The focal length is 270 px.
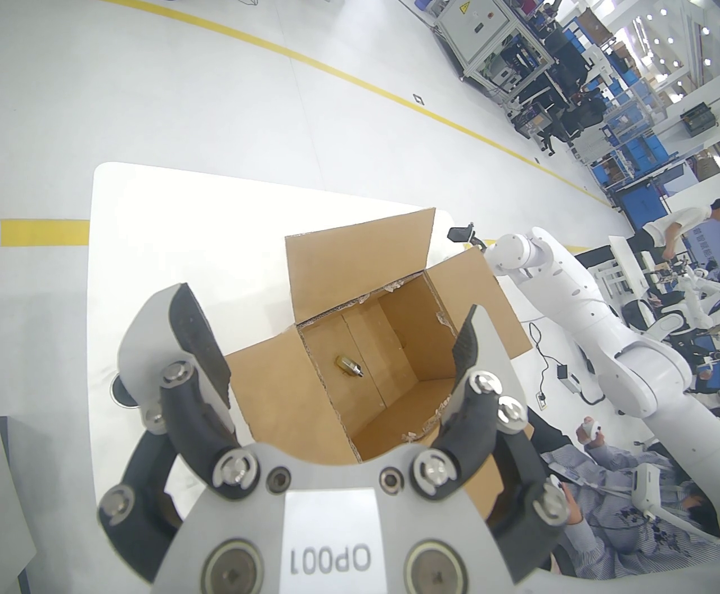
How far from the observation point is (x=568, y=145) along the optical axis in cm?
587.3

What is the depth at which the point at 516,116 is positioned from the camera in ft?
15.11

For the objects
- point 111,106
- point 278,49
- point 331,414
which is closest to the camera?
point 331,414

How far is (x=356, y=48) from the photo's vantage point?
247.9cm

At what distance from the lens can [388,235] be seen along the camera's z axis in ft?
1.39

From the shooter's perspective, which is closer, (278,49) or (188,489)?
(188,489)

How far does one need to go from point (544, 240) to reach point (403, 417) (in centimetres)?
43.9

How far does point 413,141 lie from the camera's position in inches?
95.01

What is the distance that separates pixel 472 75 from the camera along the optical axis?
381.1cm

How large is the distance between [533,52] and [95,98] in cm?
578.5

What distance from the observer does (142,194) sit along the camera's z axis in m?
0.47

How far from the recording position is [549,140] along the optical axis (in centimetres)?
508.5

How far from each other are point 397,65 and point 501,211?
6.449ft

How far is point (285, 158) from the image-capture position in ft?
5.05

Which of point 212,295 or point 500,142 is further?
point 500,142

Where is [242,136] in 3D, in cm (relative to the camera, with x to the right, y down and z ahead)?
(-54.5, -85.8, 143.2)

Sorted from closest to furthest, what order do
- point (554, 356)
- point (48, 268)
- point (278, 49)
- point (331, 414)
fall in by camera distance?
point (331, 414)
point (48, 268)
point (278, 49)
point (554, 356)

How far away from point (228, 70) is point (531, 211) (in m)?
3.74

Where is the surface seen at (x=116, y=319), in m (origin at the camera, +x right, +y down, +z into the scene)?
(-0.340, 0.038, 0.389)

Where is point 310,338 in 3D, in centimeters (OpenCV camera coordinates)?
(-6.1, 8.5, 51.8)

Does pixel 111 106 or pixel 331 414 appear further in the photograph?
pixel 111 106

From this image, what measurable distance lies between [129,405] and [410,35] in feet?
16.10

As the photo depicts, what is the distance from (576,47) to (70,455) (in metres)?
7.37
